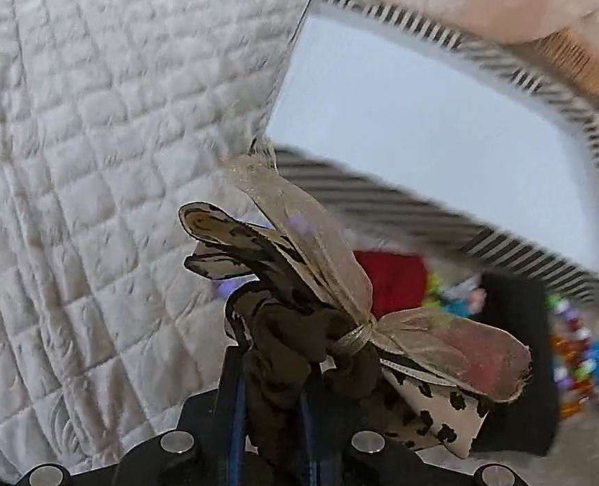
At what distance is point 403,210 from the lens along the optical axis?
0.24 metres

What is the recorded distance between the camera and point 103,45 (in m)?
0.29

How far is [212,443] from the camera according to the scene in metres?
0.07

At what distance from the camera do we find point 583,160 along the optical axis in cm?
38.1

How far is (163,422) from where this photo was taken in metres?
0.17

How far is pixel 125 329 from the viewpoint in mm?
189

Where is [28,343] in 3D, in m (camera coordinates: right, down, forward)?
(-0.130, 0.048, 0.171)

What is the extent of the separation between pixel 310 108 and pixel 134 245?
160 mm

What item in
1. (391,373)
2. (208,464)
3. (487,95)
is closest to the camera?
(208,464)

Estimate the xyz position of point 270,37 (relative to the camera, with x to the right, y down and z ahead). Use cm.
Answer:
(-2.2, -17.8, 33.9)

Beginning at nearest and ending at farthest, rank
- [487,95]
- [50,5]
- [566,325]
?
1. [566,325]
2. [50,5]
3. [487,95]

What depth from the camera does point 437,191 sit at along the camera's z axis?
29.0 cm

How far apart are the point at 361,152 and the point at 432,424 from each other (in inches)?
8.01

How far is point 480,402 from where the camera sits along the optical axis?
0.413ft

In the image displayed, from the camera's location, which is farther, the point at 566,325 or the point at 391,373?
the point at 566,325

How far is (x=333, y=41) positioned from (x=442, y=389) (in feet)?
1.04

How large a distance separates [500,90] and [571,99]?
0.18 m

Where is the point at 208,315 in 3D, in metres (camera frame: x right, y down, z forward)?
(-0.044, 0.035, 0.203)

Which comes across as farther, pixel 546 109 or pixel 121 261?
pixel 546 109

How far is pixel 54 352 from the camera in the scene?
0.17 m

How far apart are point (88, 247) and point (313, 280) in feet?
0.45

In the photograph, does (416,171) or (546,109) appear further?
(546,109)
